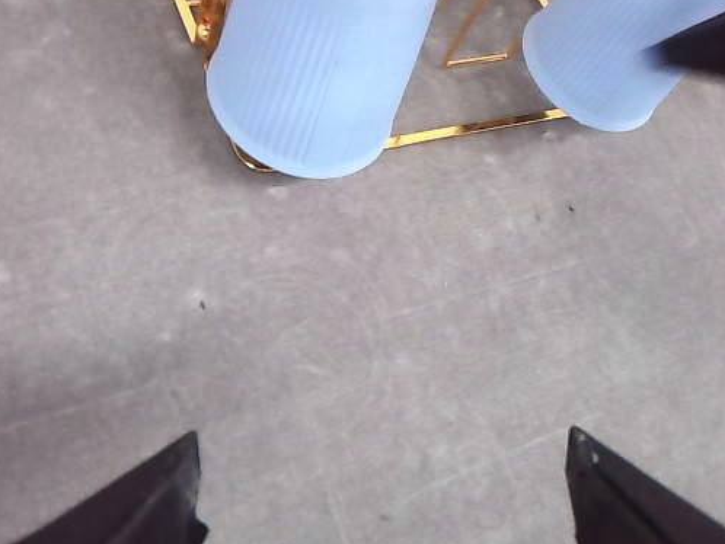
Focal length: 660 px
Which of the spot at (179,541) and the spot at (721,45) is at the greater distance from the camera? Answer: the spot at (721,45)
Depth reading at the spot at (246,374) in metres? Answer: 0.288m
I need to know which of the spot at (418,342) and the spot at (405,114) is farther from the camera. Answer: the spot at (405,114)
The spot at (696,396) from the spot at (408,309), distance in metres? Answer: 0.173m
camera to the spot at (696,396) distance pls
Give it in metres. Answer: 0.360m
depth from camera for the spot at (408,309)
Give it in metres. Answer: 0.325m
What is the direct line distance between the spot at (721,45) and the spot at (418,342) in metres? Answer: 0.178m
